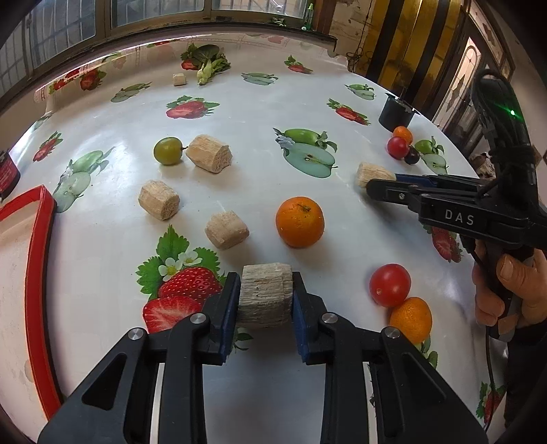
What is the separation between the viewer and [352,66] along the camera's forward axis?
1021mm

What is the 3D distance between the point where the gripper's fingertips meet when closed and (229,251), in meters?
0.03

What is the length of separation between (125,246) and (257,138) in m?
0.17

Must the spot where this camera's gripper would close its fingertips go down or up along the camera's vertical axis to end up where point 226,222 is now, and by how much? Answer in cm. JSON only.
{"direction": "up", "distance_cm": 3.6}

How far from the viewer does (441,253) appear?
16.3 centimetres

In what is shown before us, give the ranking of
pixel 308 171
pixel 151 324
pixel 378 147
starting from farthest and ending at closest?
pixel 378 147, pixel 308 171, pixel 151 324

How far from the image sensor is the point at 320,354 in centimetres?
6.6

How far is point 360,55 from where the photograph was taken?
0.94 metres

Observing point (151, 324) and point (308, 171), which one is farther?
point (308, 171)

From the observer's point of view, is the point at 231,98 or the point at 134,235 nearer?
the point at 134,235

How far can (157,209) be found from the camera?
13.3 centimetres

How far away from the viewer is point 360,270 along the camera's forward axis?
14.5 cm

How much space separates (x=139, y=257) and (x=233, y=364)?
0.09 m

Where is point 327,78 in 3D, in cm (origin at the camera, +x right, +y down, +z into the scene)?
(16.8, -37.8, 43.2)

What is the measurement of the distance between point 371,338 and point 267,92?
36.4 centimetres

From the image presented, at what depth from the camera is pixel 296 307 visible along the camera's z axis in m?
0.09

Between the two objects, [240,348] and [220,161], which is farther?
[220,161]

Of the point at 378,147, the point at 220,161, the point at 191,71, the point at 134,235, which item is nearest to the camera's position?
the point at 134,235

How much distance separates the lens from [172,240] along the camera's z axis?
140 mm

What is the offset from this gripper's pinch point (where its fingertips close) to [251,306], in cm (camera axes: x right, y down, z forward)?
(-0.5, 0.6, -3.4)

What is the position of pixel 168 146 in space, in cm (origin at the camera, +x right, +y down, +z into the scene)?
(-8.3, -6.9, 16.4)

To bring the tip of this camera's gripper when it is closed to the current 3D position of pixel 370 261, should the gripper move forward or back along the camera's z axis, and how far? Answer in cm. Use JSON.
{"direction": "forward", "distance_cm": 2.0}

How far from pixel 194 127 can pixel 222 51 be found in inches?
13.12

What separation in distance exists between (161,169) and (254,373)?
182mm

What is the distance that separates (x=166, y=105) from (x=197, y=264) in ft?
0.84

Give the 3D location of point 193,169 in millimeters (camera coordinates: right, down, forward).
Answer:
(-63, -50, 180)

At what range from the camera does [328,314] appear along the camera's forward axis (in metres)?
0.08
